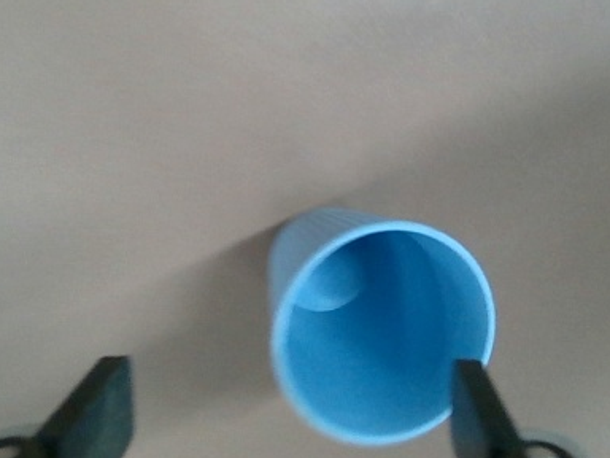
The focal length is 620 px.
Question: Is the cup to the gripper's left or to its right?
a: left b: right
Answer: b: right

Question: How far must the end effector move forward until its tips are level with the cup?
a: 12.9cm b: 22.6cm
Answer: a: 12.9cm

